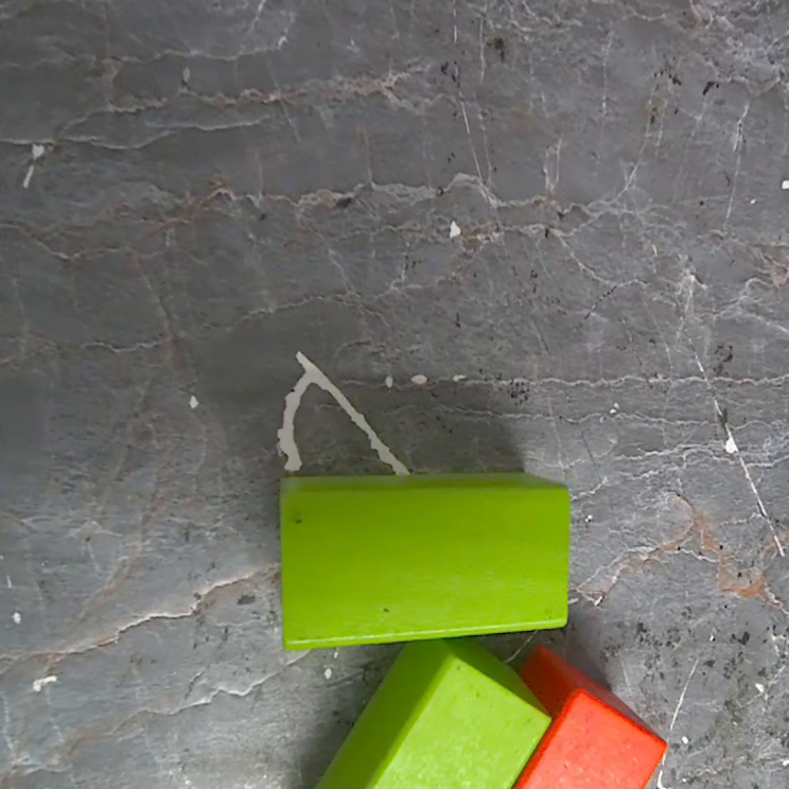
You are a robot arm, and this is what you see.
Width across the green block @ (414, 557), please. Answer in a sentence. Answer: I'd estimate 31 millimeters.
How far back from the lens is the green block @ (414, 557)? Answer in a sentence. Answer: The camera is 144 millimeters from the green block @ (414, 557).
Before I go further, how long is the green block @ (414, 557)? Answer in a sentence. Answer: It measures roughly 59 millimeters.
